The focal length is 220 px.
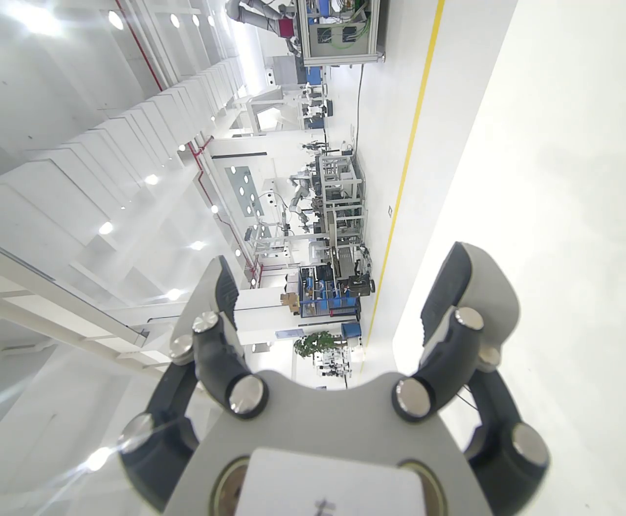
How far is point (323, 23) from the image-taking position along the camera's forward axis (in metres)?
2.394

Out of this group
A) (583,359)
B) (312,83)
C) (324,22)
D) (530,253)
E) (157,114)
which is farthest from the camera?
(312,83)

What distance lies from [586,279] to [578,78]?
169 millimetres

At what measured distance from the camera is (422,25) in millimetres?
1744

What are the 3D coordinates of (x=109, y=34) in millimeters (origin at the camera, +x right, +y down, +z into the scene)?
(-3414, -3175, 3311)

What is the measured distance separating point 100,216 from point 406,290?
4801 mm

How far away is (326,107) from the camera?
585.7cm

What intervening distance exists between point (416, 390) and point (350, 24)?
10.757 feet

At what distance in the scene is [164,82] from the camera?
408.5 cm

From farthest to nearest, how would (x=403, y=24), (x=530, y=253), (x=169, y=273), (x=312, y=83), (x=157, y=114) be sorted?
(x=312, y=83), (x=169, y=273), (x=157, y=114), (x=403, y=24), (x=530, y=253)

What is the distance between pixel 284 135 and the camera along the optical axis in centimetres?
592.9

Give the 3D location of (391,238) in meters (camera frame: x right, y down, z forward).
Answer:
(0.800, -0.036, 2.953)

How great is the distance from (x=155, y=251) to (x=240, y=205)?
2756mm

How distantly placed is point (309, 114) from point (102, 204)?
4.879 m

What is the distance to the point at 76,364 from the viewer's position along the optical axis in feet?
11.830

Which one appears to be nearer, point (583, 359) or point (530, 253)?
point (583, 359)

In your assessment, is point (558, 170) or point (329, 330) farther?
point (329, 330)

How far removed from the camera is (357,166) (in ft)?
14.567

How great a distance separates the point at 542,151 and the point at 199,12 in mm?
7149

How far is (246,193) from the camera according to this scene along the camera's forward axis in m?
6.674

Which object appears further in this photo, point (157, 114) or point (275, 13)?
point (157, 114)

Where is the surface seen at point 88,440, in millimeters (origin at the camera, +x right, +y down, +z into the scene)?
(-4154, 3408, 3658)

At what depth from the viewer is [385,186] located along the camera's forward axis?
9.740ft
